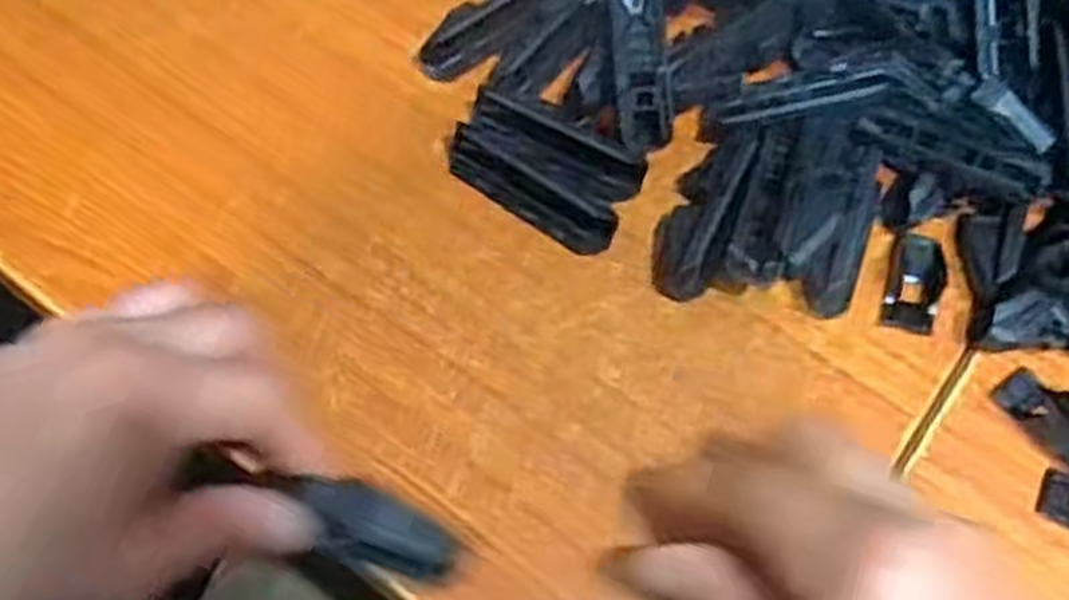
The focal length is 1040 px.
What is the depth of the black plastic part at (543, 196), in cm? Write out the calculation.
Edge pixels: (451, 139), (611, 240)
True span ≈ 7.3 cm
Span in the image = √((611 - 451)² + (240 - 139)²) = 189 px
Depth = focal length × true span / span in the image = 1040 × 7.3 / 189 = 40.2 cm
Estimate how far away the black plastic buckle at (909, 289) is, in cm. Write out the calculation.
Edge pixels: (925, 236), (907, 331)
True span ≈ 3.7 cm
Span in the image = √((925 - 907)² + (331 - 236)²) = 97 px
Depth = focal length × true span / span in the image = 1040 × 3.7 / 97 = 39.7 cm
